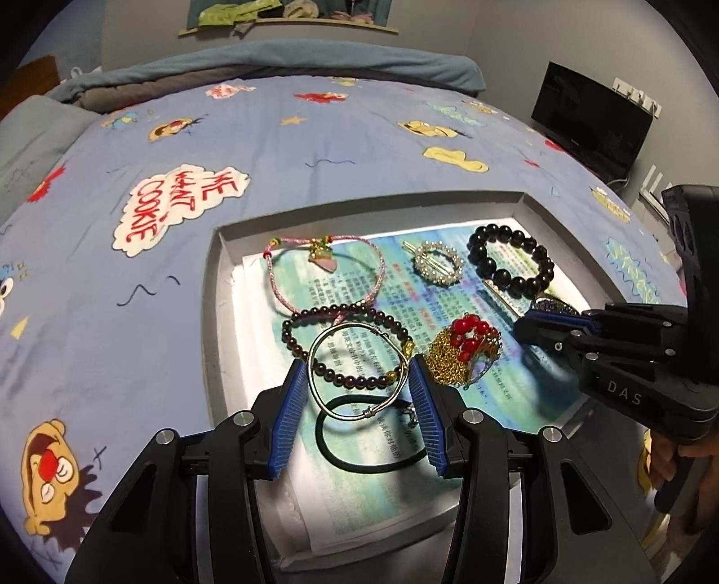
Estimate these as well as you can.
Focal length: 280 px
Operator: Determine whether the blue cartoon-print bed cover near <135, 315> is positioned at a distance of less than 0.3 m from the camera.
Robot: Yes.
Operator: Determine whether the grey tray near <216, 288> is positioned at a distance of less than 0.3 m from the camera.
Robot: Yes.
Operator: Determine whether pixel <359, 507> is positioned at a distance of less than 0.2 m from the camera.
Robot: Yes.
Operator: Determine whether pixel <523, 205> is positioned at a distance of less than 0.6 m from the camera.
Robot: Yes.
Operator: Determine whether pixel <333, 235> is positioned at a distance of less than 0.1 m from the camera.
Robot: No.
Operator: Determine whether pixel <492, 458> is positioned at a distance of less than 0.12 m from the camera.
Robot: Yes.
